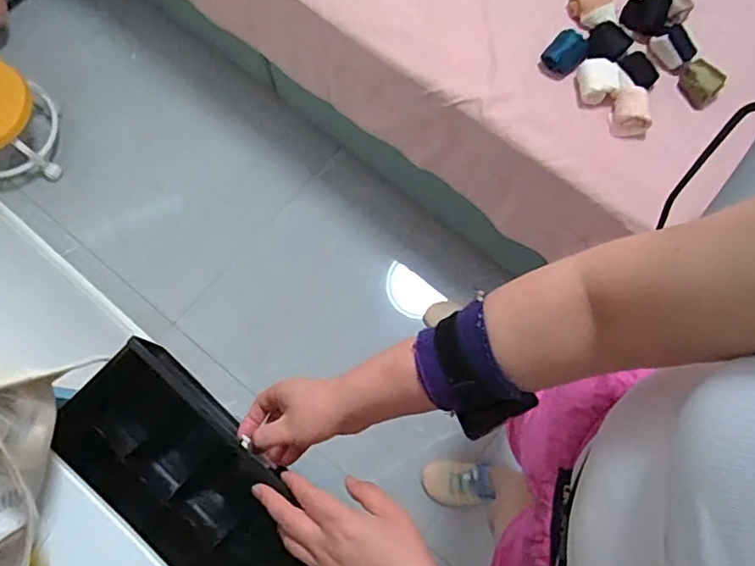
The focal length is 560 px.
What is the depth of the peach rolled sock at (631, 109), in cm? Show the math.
Opposite edges: (631, 85), (631, 138)
Physical size ≈ 8.8 cm
Apparent size = 138 − 85 = 53 px
Depth = focal length × physical size ÷ apparent size = 560 × 8.8 ÷ 53 = 93.0 cm
